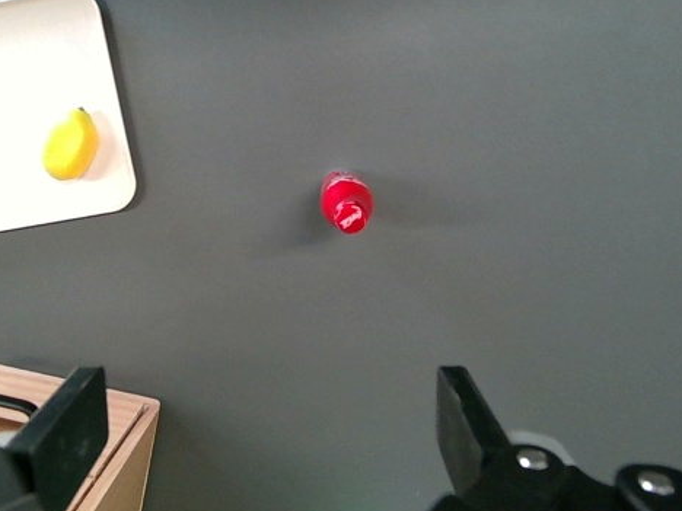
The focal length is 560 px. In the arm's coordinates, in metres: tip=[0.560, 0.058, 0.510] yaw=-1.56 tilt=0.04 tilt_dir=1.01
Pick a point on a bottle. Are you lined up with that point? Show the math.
Bottle: pixel (344, 194)
Going straight down, the gripper lands at: (309, 182)
Offset right in the image ~ 0.037 m
Offset up in the image ~ 0.002 m
Image right, in the arm's axes = (cos(yaw), sin(yaw)) = (cos(-1.56), sin(-1.56)) = (0.011, -1.000)
Image up, in the arm's axes = (-sin(yaw), cos(yaw)) = (1.000, 0.011)
Move = offset right * image right + offset up * image up = 0.037 * (0.011, -1.000) + 0.002 * (1.000, 0.011) = (0.002, -0.037) m
Target = tip + move = (0.560, 0.058) + (0.002, -0.037) = (0.562, 0.021) m
Distance to move = sqrt(0.002**2 + (-0.037)**2) = 0.037 m
Lined up (within 0.02 m)? 0.037 >= 0.02, so no
